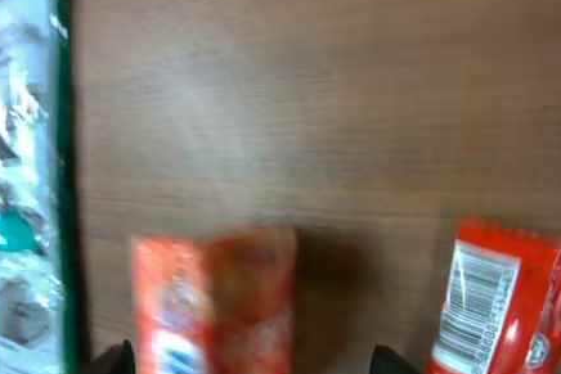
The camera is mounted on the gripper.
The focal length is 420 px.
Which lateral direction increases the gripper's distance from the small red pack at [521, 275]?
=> left
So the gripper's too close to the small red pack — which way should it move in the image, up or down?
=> down
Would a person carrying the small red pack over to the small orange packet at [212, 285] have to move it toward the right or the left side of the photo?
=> left
